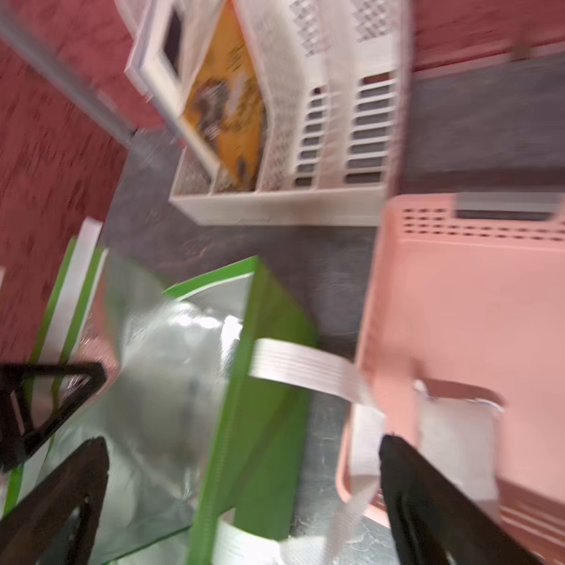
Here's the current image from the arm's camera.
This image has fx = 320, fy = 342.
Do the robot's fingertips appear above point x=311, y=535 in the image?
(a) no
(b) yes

b

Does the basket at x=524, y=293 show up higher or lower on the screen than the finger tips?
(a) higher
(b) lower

a

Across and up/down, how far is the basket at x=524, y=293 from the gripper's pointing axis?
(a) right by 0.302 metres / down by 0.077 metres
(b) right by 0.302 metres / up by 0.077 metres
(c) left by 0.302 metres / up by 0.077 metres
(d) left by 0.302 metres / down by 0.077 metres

a

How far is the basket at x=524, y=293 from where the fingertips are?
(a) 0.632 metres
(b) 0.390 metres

b

